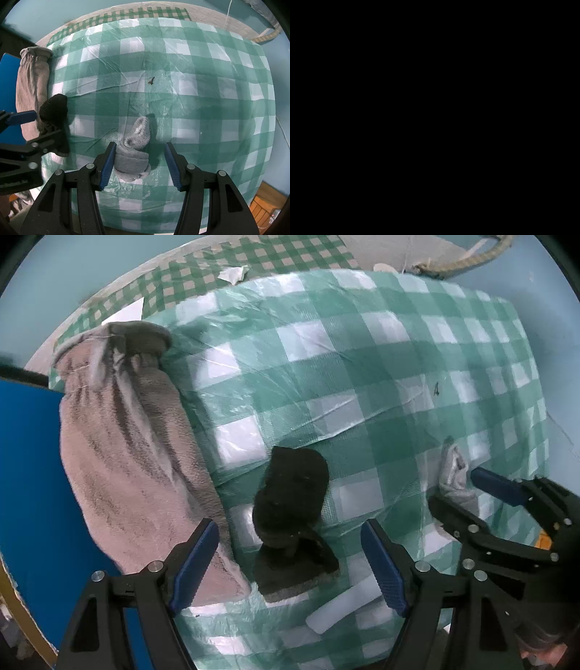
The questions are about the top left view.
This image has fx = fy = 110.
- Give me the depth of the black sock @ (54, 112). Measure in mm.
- From the lens, the black sock @ (54, 112) is about 116 millimetres away.
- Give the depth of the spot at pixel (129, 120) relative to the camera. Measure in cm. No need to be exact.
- The z-distance from the camera to the spot at pixel (129, 120) is 13 centimetres.
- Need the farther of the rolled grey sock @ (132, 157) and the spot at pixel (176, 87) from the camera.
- In this photo, of the rolled grey sock @ (132, 157) and the spot at pixel (176, 87), the more distant one is the spot at pixel (176, 87).
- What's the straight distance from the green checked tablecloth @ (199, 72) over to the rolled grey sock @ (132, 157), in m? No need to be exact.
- The straight-line distance between the green checked tablecloth @ (199, 72) and the rolled grey sock @ (132, 157) is 0.13 metres.
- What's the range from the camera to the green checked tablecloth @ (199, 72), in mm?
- The green checked tablecloth @ (199, 72) has a depth from the camera of 124 millimetres.
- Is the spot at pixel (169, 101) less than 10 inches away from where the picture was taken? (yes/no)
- yes
